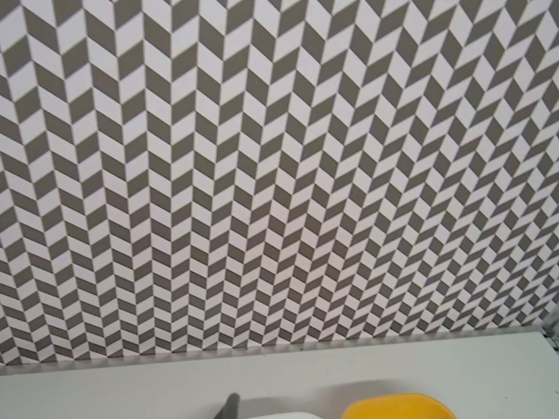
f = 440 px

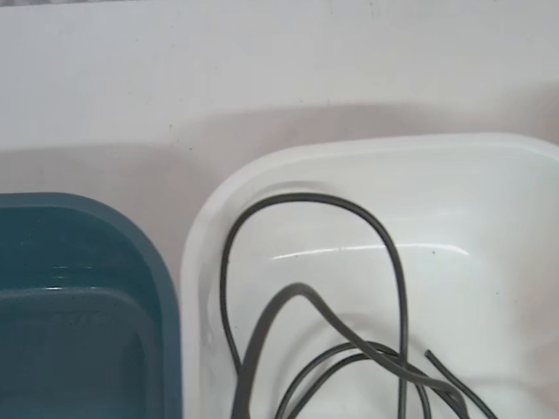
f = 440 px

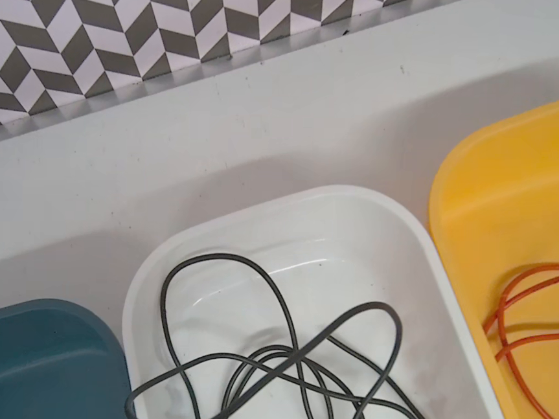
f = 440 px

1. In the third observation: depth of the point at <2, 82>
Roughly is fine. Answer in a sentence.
Measured from the camera, the point at <2, 82> is 13 inches away.
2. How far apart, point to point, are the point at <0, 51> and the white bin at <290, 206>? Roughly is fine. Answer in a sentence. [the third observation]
A straight line from the point at <0, 51> to the white bin at <290, 206> would be 10 inches long.
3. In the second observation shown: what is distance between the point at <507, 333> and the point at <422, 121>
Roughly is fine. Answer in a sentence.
The estimated distance from the point at <422, 121> to the point at <507, 333> is 5 inches.
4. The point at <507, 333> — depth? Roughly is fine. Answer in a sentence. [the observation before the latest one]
The point at <507, 333> lies at roughly 8 inches from the camera.
